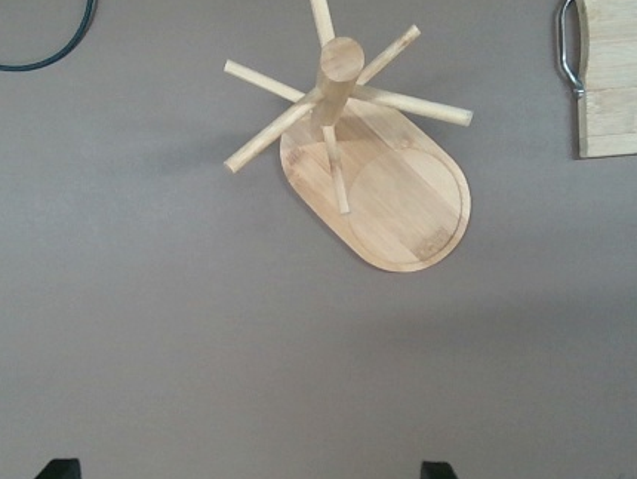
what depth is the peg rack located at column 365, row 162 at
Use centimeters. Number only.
60.3
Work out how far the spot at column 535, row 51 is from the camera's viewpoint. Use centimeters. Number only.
61.5
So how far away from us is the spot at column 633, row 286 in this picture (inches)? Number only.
24.8
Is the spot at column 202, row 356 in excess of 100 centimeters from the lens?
No.
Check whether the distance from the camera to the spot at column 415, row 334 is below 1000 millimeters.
Yes.
